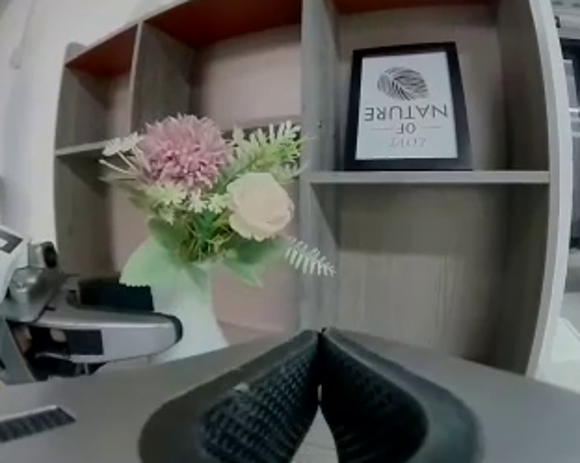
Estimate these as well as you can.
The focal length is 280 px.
The z-distance from the camera to the spot at pixel (489, 255) is 34.5 cm.
As the crow flies, the spot at pixel (510, 318) to the spot at pixel (58, 121) is 94.5 cm.
Along the camera's viewing axis, the spot at pixel (510, 318) is 31.1 cm out.
In this image, the depth of the spot at pixel (497, 344) is roughly 35.1 cm.
From where the picture was taken, the spot at pixel (361, 229) is about 41.5 cm away.
In this image, the depth of the spot at pixel (166, 131) is roughly 16.0 cm.
A straight line from the spot at pixel (508, 304) to the spot at pixel (166, 131) would be 43.7 cm long.
